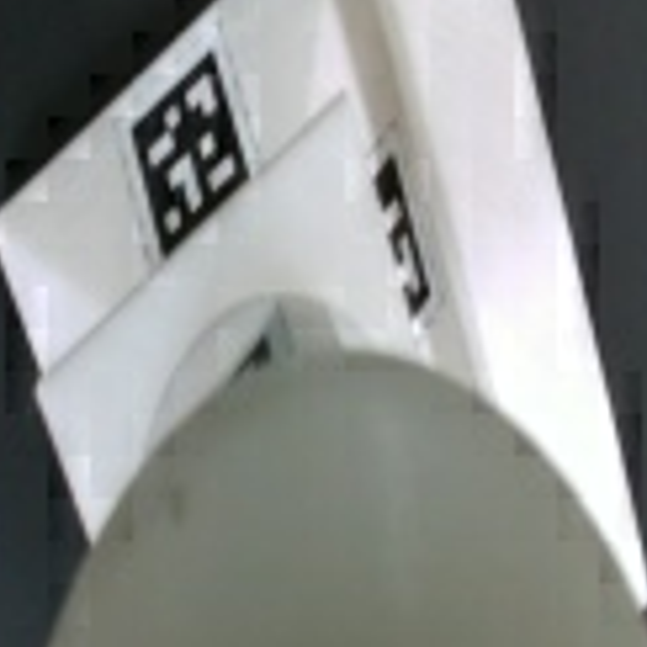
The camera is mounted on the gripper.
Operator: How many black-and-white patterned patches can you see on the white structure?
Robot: I can see two of them.
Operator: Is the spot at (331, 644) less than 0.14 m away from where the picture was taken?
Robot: yes
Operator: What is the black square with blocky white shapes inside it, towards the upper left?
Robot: It's a printed fiducial marker, the kind cameras use for tracking.
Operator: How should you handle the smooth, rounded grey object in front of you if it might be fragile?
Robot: Gently, without squeezing or knocking it.
